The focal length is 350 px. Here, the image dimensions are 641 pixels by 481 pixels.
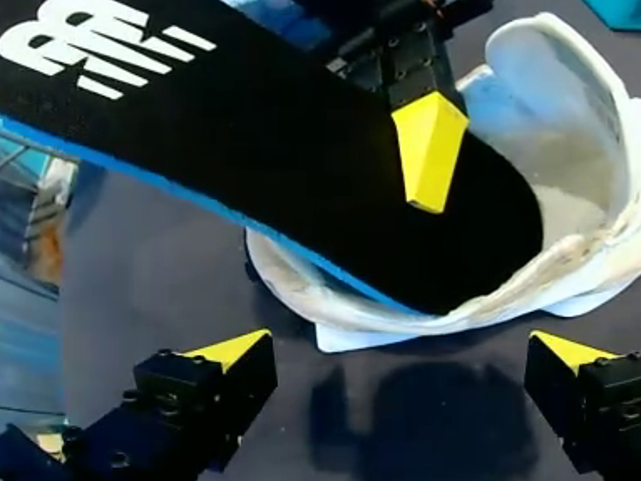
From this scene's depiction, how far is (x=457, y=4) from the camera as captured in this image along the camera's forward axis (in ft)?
0.412

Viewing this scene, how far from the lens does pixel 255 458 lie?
0.202 metres

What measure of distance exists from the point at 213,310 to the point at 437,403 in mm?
162

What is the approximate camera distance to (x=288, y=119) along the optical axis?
94 mm

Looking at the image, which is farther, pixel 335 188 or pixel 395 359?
pixel 395 359

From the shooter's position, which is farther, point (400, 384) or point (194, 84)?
point (400, 384)

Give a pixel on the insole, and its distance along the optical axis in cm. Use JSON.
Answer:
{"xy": [246, 133], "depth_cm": 8.7}

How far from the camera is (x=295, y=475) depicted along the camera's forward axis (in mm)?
192

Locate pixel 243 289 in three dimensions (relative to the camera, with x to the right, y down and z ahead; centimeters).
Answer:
(-5.5, 3.4, 24.4)

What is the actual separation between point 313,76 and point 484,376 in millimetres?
182

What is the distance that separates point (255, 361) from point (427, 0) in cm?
16.0

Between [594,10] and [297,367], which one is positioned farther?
[594,10]

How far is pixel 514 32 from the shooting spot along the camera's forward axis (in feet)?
0.296

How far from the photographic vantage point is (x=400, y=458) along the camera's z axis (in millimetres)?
179

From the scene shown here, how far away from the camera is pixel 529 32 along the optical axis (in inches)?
3.37

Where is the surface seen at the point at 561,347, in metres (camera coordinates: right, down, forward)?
(0.065, 0.032, 0.079)

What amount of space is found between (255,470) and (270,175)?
20.6cm

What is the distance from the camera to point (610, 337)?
161mm
